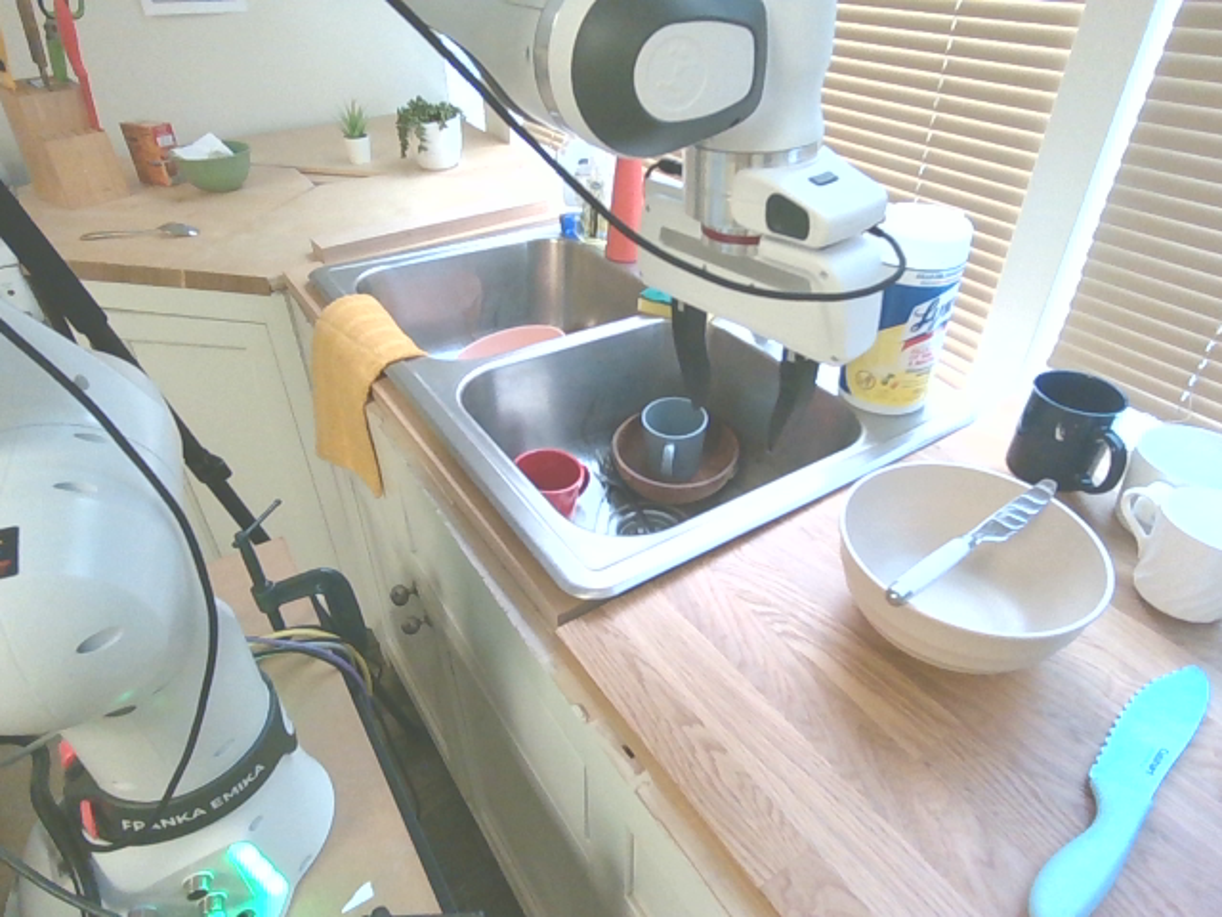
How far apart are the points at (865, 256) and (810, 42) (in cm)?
11.8
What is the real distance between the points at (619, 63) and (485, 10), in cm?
12.7
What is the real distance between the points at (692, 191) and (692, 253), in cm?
6.4
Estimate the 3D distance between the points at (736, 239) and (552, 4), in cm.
17.2
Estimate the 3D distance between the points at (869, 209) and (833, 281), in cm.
4.4
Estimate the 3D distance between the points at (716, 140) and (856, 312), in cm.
12.9
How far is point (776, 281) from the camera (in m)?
0.479
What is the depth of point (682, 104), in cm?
37.5
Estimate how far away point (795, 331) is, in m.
0.482
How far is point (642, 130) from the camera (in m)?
0.378
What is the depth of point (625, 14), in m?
0.348
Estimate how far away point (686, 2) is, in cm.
35.0
